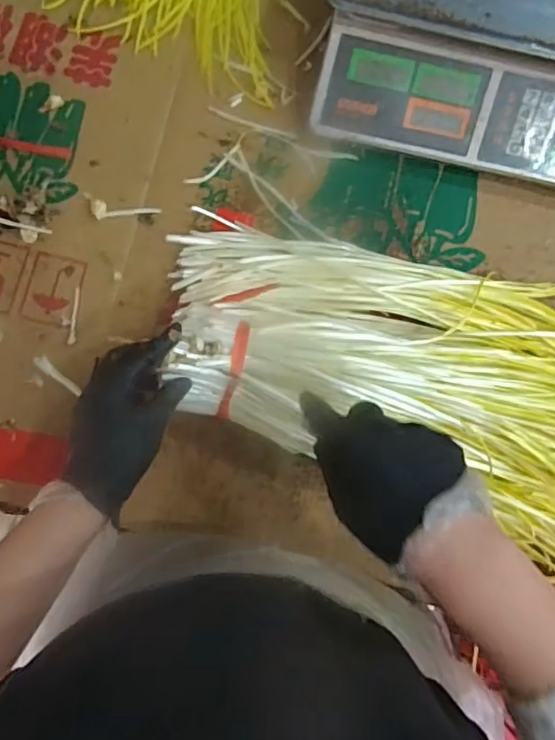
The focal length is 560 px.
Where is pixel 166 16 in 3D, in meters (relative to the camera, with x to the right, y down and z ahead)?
(-0.126, -0.404, 0.606)

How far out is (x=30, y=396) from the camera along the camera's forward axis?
0.556m

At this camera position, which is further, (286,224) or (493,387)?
(286,224)

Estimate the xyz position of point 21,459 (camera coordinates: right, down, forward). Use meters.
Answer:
(-0.247, 0.084, 0.550)

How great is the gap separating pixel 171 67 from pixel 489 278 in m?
0.428

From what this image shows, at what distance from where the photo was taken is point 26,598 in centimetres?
38.1

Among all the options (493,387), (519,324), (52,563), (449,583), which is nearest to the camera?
(449,583)

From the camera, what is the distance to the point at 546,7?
0.549 metres

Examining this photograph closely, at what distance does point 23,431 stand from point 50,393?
44 millimetres

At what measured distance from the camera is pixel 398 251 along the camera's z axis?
610 millimetres

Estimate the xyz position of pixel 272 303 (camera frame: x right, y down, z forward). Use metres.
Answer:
(-0.004, -0.071, 0.574)

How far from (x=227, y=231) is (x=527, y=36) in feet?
1.208

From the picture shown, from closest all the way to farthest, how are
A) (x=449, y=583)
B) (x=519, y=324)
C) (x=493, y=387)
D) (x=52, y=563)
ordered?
1. (x=449, y=583)
2. (x=52, y=563)
3. (x=493, y=387)
4. (x=519, y=324)

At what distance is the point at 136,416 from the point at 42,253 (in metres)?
0.245

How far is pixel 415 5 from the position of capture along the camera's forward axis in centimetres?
53.2

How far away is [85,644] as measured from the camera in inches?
11.99

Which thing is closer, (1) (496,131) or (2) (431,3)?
(2) (431,3)

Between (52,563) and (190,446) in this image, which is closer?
(52,563)

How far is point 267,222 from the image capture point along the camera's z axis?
61.8 centimetres

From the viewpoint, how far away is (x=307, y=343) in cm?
51.8

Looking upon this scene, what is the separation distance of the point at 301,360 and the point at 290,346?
17 mm

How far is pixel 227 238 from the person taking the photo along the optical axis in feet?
1.934

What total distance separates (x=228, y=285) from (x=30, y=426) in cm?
23.9
